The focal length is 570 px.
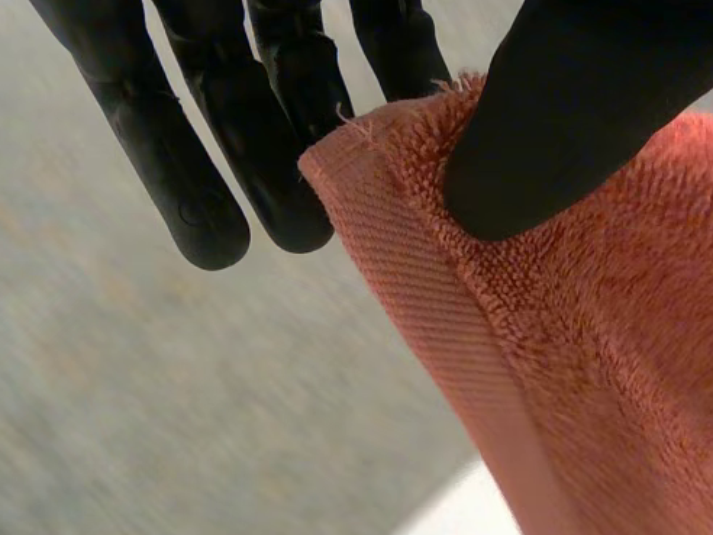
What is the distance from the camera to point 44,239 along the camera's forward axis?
61.8 cm

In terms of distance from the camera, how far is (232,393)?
0.663 metres

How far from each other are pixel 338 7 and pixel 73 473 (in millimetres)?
621

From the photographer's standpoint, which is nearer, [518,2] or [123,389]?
[123,389]

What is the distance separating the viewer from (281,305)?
0.678 metres

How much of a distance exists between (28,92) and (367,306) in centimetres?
45.0

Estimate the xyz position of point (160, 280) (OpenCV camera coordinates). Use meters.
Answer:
(-0.222, 0.015, 0.646)

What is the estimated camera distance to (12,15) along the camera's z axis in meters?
0.611

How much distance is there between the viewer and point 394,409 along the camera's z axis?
0.708 metres

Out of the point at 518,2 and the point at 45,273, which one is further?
the point at 518,2

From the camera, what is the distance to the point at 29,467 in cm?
61.4

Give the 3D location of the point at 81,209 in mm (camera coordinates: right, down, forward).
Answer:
(-303, -64, 627)

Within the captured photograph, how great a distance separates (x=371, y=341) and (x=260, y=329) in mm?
136

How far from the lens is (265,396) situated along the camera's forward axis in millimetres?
672

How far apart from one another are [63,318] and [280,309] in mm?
237

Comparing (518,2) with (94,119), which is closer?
(94,119)

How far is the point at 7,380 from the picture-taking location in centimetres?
60.9

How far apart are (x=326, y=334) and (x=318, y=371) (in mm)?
46

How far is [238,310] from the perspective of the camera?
26.22 inches

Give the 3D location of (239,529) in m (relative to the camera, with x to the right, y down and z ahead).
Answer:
(-0.135, 0.304, 0.664)

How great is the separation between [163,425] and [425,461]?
1.048 feet
